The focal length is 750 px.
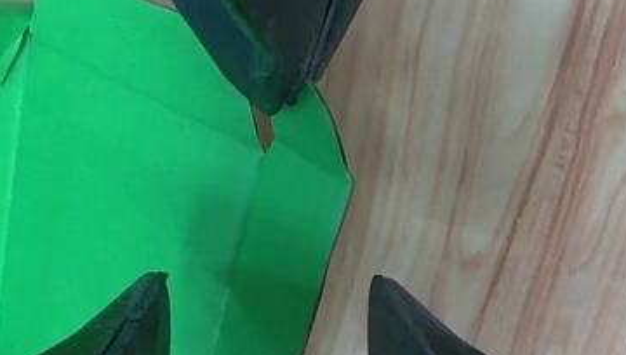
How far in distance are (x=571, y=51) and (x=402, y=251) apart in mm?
55

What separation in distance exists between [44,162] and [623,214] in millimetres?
138

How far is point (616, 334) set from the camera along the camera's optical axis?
161 mm

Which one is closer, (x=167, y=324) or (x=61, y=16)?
(x=167, y=324)

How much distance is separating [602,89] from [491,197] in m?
0.03

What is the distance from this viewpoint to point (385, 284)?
139 millimetres

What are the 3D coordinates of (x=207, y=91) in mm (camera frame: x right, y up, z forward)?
(-24, 19, 171)

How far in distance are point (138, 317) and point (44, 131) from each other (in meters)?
0.09

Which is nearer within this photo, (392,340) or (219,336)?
(392,340)

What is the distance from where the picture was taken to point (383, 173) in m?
0.17

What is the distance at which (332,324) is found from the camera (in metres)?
0.18

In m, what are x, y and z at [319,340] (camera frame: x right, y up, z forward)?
(0.001, -0.040, 0.184)

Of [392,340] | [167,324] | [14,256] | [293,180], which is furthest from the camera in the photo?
[14,256]

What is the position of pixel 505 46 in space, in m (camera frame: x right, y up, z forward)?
(0.038, 0.026, 0.155)

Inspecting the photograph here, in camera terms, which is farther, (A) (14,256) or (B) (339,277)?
(A) (14,256)

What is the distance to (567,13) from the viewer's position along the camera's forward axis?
0.490 feet

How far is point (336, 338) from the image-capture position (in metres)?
0.18

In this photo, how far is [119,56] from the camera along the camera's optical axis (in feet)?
0.58

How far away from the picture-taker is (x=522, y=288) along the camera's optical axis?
0.17m

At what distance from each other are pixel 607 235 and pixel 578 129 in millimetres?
23

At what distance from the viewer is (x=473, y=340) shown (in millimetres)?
171

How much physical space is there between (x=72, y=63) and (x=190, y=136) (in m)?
0.04

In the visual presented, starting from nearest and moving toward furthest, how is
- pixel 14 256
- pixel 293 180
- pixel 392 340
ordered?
pixel 392 340 → pixel 293 180 → pixel 14 256
